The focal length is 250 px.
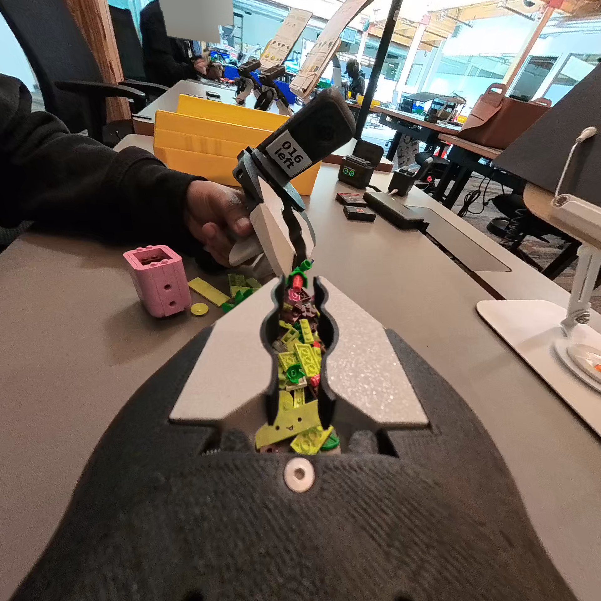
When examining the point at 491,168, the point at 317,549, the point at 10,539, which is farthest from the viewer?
the point at 491,168

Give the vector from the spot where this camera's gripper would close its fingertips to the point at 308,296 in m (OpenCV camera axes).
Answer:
(0.009, 0.010, 0.130)

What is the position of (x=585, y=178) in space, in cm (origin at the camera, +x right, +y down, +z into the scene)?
(27.5, -11.8, 24.3)

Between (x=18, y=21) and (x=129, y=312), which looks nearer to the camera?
(x=129, y=312)

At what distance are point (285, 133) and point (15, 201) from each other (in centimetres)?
28.9

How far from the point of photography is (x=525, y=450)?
0.199m

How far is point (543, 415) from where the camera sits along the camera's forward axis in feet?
0.747

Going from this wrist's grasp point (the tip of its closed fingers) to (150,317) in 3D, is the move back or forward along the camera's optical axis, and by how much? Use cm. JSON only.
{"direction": "forward", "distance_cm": 7.3}

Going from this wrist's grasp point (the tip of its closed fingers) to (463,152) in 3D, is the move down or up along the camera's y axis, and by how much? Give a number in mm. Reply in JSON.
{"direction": "up", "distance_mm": 1092}

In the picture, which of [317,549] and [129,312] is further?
[129,312]

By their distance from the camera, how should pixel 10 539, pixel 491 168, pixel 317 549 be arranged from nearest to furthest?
pixel 317 549, pixel 10 539, pixel 491 168

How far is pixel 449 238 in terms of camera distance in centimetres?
49.6

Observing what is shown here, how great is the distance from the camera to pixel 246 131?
0.417 m

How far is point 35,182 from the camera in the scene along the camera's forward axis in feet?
0.850

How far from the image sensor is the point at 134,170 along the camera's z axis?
10.57 inches

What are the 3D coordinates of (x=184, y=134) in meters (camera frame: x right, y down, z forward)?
(-0.186, -0.268, 0.406)

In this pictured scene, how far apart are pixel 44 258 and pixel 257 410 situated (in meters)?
0.317

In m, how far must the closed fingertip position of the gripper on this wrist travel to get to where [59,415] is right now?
0.174

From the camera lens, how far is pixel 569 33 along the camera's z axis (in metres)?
4.505

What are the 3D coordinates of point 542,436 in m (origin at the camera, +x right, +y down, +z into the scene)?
(0.203, 0.114, 0.211)

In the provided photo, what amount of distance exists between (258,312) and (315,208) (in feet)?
1.387

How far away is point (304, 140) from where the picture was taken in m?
0.237

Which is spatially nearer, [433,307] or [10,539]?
[10,539]

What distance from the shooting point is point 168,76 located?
5.824 ft

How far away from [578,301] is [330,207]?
1.271 ft

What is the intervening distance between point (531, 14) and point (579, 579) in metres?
8.031

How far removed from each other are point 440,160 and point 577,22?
5.279 m
